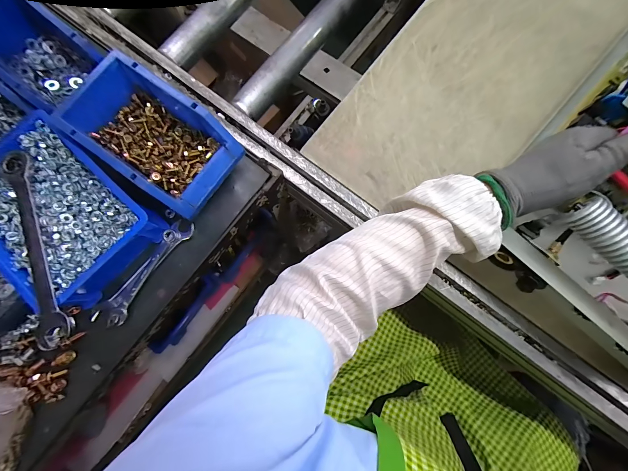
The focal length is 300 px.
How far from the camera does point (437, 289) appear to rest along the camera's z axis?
0.39 meters

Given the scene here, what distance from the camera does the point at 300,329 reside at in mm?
231

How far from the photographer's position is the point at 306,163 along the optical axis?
413mm

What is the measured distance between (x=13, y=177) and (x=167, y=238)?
0.566 feet

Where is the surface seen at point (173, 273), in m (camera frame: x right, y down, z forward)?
(-0.178, 0.048, 0.373)

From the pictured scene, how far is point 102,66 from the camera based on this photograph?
0.35 meters

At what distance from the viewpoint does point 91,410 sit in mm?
351

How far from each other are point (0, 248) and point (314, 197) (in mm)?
355

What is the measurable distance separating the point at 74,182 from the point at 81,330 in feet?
0.58

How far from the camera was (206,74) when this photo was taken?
0.94 m

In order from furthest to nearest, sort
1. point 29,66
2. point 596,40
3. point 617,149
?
point 596,40 → point 29,66 → point 617,149

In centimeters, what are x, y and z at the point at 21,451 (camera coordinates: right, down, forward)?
(-32.8, 24.2, 33.1)

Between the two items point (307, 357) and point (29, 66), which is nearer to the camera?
point (307, 357)

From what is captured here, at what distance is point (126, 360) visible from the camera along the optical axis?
13.79 inches

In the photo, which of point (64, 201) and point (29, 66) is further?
point (29, 66)

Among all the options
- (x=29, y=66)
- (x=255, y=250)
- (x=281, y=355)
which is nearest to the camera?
(x=281, y=355)

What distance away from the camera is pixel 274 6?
866 mm

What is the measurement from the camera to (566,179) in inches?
10.16

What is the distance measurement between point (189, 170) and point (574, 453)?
0.74 m

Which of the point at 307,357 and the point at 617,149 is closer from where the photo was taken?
the point at 307,357

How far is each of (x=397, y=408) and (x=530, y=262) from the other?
27.8 centimetres

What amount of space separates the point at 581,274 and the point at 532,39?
361mm

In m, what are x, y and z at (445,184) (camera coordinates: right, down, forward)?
(0.124, -0.048, 0.279)
